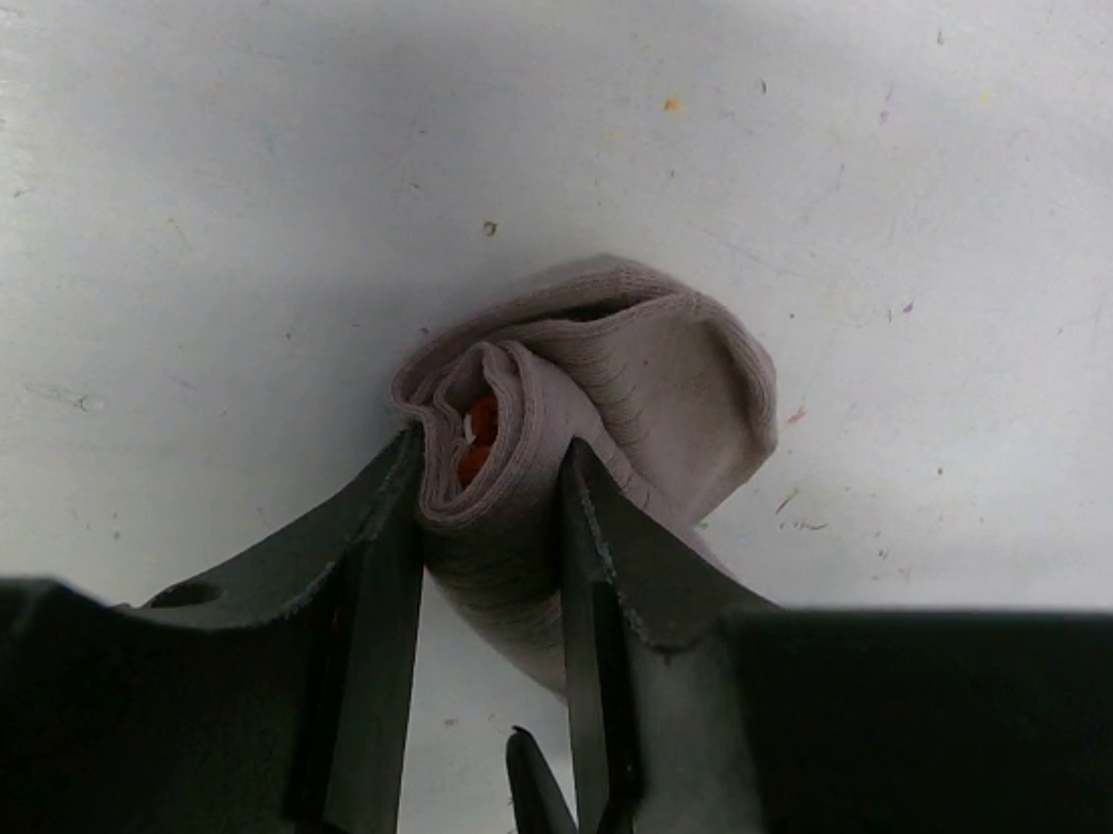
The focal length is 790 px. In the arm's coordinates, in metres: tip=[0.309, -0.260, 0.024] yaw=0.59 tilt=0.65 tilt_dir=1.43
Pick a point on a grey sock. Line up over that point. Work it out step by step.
Grey sock: pixel (682, 385)
Going straight down, the gripper lands at: (496, 453)
Gap right in the picture ≈ 0.041 m
Gap up in the picture ≈ 0.007 m
Picture right, in the arm's axes = (cos(yaw), sin(yaw)) = (cos(0.59), sin(0.59)) = (0.831, 0.556)
Picture up, in the arm's axes = (-sin(yaw), cos(yaw)) = (-0.556, 0.831)
Move = gap right · picture right + gap up · picture up = 0.041 · (0.831, 0.556) + 0.007 · (-0.556, 0.831) = (0.030, 0.029) m
Target = tip + move = (0.309, -0.260) + (0.030, 0.029) = (0.339, -0.231) m
Distance to move = √(0.030² + 0.029²) = 0.042 m
Lined up before the move (within 0.02 m)? 0.042 ≥ 0.02, so no
